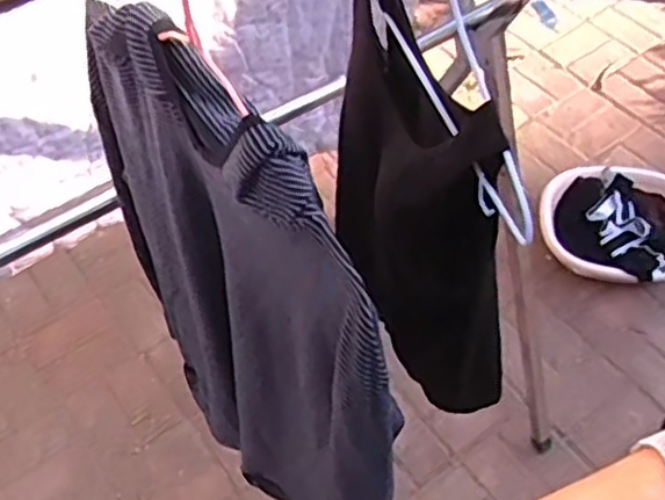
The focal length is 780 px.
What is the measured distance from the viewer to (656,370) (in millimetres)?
1542

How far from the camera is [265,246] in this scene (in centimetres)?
61.9

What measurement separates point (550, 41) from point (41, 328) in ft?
4.703

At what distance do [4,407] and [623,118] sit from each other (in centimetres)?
153.7

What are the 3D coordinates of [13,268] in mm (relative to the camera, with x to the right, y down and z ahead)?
(-481, 28, 1162)

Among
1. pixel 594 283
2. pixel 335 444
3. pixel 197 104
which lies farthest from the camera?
pixel 594 283

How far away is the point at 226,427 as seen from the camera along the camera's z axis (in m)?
1.054

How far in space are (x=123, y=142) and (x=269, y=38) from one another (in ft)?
1.456

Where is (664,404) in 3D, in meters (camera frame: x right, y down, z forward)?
(0.639, 0.298, 1.499)

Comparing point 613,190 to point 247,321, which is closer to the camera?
point 247,321

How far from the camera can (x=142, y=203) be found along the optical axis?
0.834 metres

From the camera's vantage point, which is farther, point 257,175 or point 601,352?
point 601,352

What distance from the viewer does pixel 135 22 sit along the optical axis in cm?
59.7

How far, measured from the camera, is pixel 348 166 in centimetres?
87.3

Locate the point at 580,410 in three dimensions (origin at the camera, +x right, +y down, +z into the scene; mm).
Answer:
(481, 311, 1505)

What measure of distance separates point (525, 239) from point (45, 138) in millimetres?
734

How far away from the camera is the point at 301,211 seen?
0.540m

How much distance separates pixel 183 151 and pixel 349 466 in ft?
1.089

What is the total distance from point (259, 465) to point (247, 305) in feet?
1.324

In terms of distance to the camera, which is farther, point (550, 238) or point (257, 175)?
point (550, 238)

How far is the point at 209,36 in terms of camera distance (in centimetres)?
108.4

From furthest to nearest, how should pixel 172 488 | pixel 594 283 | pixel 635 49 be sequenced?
pixel 635 49, pixel 594 283, pixel 172 488

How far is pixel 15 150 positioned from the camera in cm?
104.3
